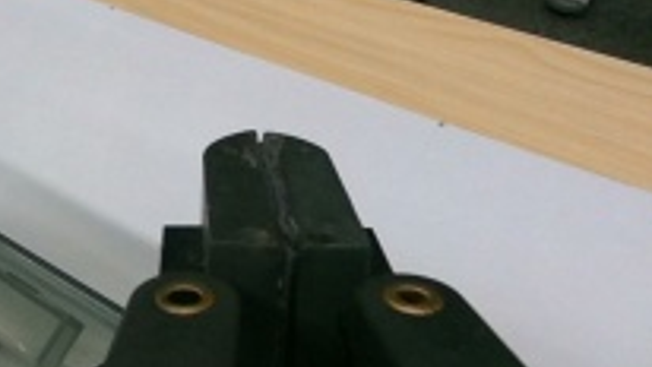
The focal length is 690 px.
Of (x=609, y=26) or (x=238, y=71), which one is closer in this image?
(x=238, y=71)

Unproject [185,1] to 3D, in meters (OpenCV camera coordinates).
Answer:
(-0.089, -0.115, 0.420)

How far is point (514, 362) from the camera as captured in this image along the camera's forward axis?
6.7 cm

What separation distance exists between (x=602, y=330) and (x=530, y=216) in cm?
5.2

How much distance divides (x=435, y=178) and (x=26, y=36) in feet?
0.786

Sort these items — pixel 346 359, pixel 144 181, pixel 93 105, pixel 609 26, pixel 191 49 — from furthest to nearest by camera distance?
pixel 609 26, pixel 191 49, pixel 93 105, pixel 144 181, pixel 346 359

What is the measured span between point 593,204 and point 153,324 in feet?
0.888

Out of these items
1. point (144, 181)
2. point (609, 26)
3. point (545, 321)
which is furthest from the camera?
point (609, 26)

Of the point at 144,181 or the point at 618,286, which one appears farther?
the point at 144,181

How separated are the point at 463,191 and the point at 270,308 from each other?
238 millimetres

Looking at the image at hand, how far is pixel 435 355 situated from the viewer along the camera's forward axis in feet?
0.219

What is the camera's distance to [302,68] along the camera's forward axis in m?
0.385

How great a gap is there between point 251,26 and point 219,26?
0.063 ft

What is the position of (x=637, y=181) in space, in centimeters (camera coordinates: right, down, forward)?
(13.8, -0.1, 34.2)

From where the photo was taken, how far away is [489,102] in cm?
37.0

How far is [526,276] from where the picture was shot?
28.7 cm

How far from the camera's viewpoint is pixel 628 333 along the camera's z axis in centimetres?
27.4

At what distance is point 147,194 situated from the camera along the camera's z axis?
30.7cm

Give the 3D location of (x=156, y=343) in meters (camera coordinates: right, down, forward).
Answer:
(-0.016, 0.015, 0.064)

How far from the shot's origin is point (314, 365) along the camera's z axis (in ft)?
0.273

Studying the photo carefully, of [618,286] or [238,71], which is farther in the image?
[238,71]

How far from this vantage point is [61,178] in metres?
0.312
